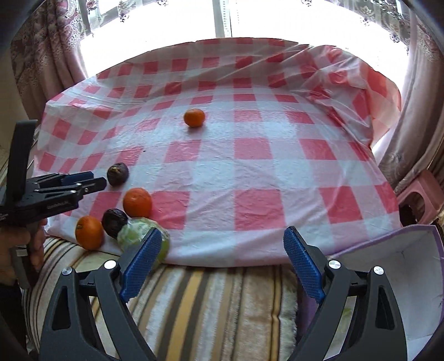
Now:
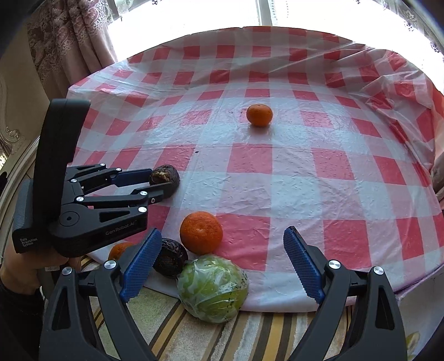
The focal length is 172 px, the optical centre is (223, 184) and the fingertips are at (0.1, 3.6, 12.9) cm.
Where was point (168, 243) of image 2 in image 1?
[114, 210]
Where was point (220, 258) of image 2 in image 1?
[148, 219]
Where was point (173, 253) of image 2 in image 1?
[117, 217]
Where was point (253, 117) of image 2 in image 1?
[188, 120]
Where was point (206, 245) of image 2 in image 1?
[137, 208]
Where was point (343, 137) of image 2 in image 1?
[269, 127]
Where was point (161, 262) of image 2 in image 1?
[111, 226]
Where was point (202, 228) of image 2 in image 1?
[135, 197]
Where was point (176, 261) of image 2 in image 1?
[120, 223]
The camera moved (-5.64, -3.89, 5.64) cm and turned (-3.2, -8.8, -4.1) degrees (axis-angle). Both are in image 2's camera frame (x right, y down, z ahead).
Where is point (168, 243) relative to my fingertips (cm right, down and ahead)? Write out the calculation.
In image 1: (114, 210)
Lens distortion: large, but it mostly cancels out here
With the camera's turn undone = (114, 210) rotated by (3.2, 8.8, 4.1) degrees = (147, 192)
Disparity in y = 192 - 243 = -51 px
Pixels from centre = 192 - 184 = 8 px
Depth = (focal length · move down - pixels from centre · move ahead) / disparity = (172 · (-3.89) - 8 · 5.64) / (-51) = (-669.08 - 45.12) / (-51) = -714.2 / (-51) = 14.0 cm
Right of the camera ≈ -4.9 cm
Down from the camera ≈ 5.2 cm
Offset = (right, down, depth) - fingertips = (-4.9, 5.2, 14.0) - (0.1, 3.6, 12.9) = (-5.0, 1.6, 1.1) cm
Between the fingers? maybe
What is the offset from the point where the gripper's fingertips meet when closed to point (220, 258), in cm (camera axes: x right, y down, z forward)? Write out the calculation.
In image 1: (148, 219)
Lens distortion: small
With the camera's turn undone = (148, 219) rotated by (3.2, 8.8, 4.1) degrees = (176, 203)
Disparity in y = 203 - 258 = -55 px
Pixels from centre = 203 - 184 = 19 px
Depth = (focal length · move down - pixels from centre · move ahead) / disparity = (172 · (-3.89) - 19 · 5.64) / (-55) = (-669.08 - 107.16) / (-55) = -776.24 / (-55) = 14.1 cm
Right of the camera ≈ -0.2 cm
Down from the camera ≈ 6.5 cm
Offset = (right, down, depth) - fingertips = (-0.2, 6.5, 14.1) - (0.1, 3.6, 12.9) = (-0.3, 2.9, 1.2) cm
Between the fingers? no
